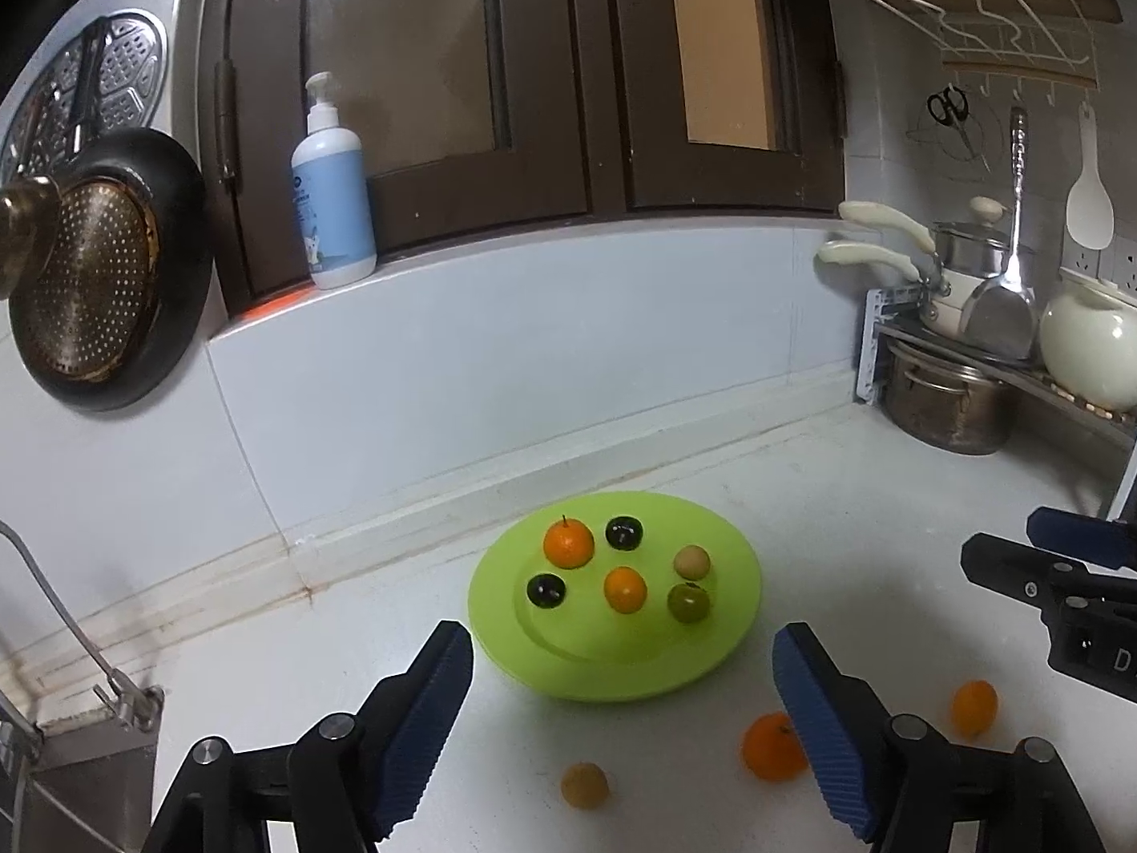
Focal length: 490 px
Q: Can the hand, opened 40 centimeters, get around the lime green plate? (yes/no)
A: yes
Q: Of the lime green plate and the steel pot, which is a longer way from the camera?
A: steel pot
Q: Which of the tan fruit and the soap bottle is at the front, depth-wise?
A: tan fruit
